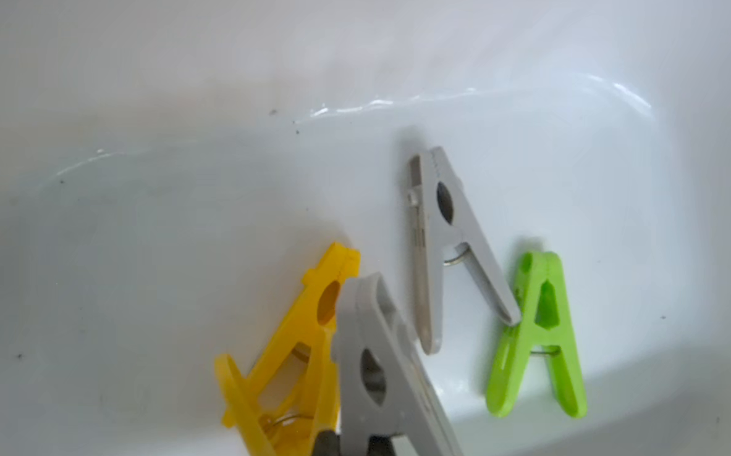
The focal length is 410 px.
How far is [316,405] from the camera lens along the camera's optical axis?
110 millimetres

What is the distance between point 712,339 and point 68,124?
20.7cm

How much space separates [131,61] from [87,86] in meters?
0.014

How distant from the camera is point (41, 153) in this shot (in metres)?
0.104

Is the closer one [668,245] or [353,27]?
[353,27]

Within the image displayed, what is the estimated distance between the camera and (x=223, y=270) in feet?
0.390

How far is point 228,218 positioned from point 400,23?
68 millimetres

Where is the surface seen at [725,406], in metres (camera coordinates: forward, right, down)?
(0.145, 0.120, 0.056)

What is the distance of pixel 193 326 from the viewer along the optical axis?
118 millimetres

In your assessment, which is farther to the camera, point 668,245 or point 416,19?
point 668,245

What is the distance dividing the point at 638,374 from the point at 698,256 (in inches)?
1.70

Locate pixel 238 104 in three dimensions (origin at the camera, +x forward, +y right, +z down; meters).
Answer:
(0.113, -0.035, -0.032)

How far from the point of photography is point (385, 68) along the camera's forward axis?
0.369ft

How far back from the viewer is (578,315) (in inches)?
5.60

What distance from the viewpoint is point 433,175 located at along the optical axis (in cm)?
12.0

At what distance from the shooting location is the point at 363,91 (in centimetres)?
12.0

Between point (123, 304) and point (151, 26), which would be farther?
point (123, 304)

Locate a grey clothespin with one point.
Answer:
[377, 364]
